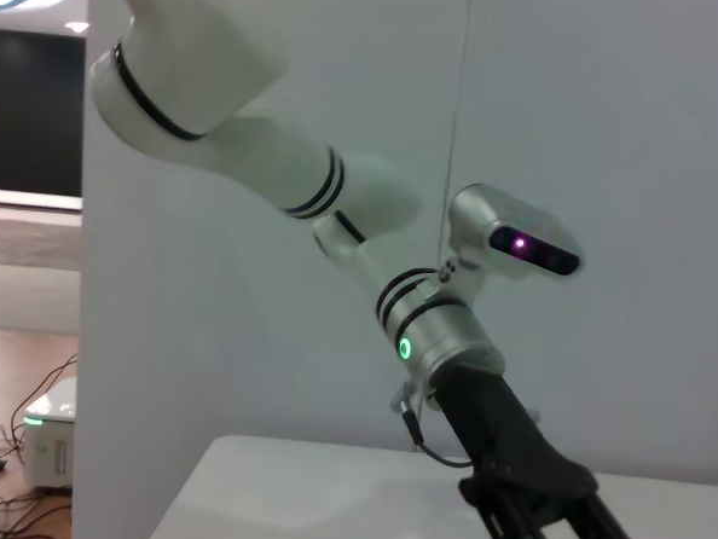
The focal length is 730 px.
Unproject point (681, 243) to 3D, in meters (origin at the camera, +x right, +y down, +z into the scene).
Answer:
(0.341, -0.027, 0.772)

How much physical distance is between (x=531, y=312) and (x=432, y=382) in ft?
1.088

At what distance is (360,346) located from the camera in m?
0.805

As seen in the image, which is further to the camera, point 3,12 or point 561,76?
point 3,12

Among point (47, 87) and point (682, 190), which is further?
point (47, 87)

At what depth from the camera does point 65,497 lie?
215.7 cm

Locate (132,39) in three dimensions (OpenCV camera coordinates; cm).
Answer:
(-12.2, -12.5, 40.4)

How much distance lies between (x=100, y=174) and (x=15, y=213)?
6.513 metres

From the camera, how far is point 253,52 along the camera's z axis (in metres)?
0.401

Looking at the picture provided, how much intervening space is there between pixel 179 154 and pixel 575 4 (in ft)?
1.553

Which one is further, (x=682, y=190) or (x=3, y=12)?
(x=3, y=12)

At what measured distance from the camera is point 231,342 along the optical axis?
2.658 feet

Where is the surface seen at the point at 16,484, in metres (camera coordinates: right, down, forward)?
(-1.013, 0.636, 2.206)

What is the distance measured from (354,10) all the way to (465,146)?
0.178m

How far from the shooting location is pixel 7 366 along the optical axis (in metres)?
3.229

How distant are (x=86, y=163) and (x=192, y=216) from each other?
0.124 meters

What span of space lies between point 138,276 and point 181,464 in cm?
22.0

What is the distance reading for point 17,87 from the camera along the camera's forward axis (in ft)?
20.051

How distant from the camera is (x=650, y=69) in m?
0.745

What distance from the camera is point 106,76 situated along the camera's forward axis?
41.5 centimetres

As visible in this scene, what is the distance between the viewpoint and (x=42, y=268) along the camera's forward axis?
508.0 cm

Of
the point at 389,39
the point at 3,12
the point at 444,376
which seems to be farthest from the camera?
the point at 3,12

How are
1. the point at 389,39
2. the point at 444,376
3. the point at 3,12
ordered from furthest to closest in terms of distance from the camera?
the point at 3,12, the point at 389,39, the point at 444,376
